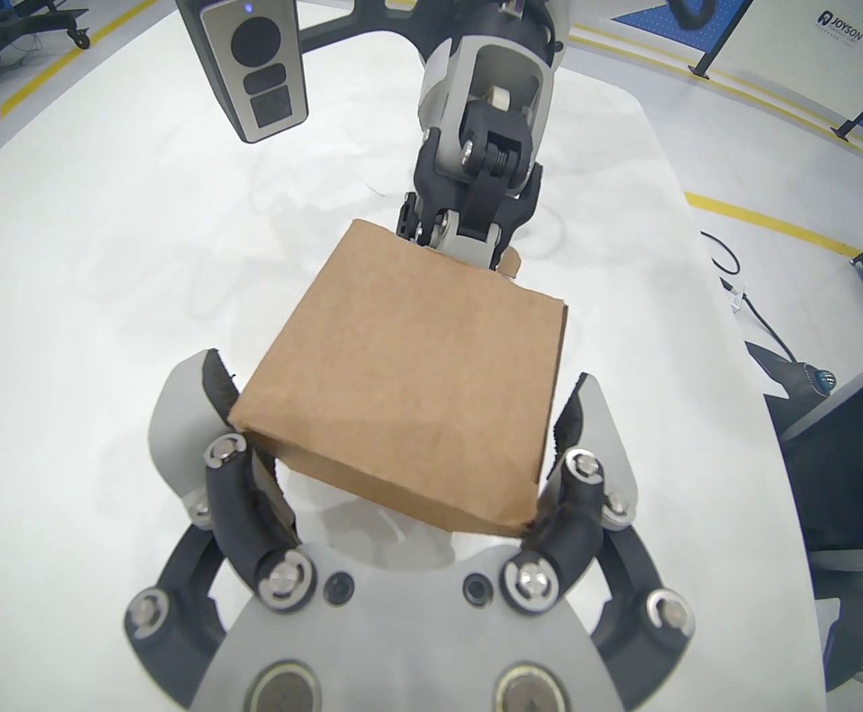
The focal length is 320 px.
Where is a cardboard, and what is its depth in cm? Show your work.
Location: (406, 386)
Edge pixels: (283, 327), (546, 431)
Apparent size = √((546 - 283)² + (431 - 327)²) = 283 px
Actual size ≈ 7.9 cm
Depth = focal length × actual size / apparent size = 320 × 7.9 / 283 = 8.9 cm
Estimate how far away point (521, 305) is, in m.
0.109
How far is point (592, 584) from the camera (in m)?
0.145
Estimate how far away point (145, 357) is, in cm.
15.9
